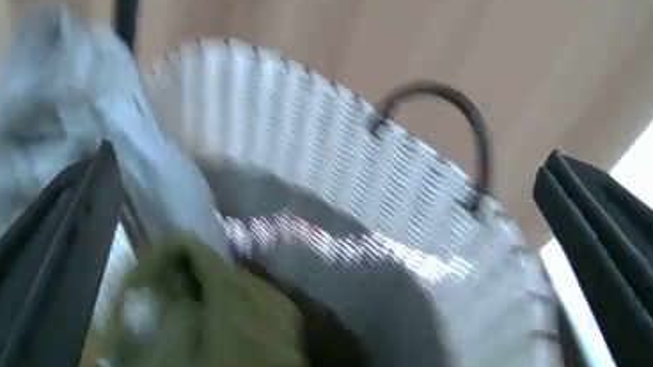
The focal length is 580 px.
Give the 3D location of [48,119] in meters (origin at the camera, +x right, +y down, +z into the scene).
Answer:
(-0.181, -0.042, 0.365)

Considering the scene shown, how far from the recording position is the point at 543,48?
863mm

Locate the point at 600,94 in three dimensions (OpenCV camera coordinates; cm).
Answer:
(42.6, -13.7, 92.0)

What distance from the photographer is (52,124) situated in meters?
0.37

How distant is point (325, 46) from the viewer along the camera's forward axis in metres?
0.83

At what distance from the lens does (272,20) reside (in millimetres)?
798

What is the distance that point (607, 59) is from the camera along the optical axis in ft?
2.90

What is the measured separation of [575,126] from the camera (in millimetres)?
959

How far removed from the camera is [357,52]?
2.762 feet

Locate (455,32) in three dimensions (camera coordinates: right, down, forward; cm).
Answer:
(18.3, -21.4, 83.7)

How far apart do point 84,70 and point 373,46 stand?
552mm

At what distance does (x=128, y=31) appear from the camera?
504mm

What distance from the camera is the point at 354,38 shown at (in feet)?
2.71
